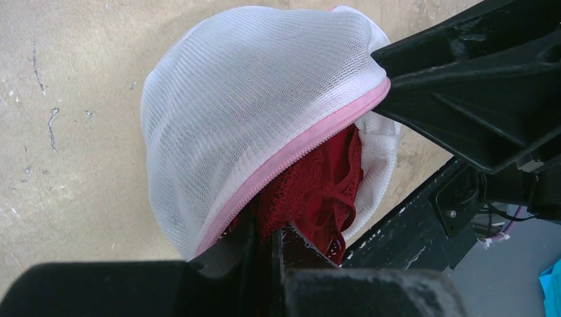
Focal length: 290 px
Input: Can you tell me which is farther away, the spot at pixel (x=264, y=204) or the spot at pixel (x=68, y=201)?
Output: That's the spot at pixel (x=68, y=201).
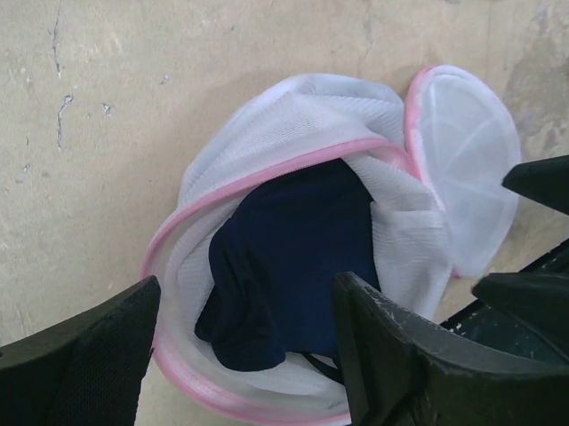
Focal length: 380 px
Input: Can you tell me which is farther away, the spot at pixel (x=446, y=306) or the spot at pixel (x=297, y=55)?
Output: That's the spot at pixel (x=446, y=306).
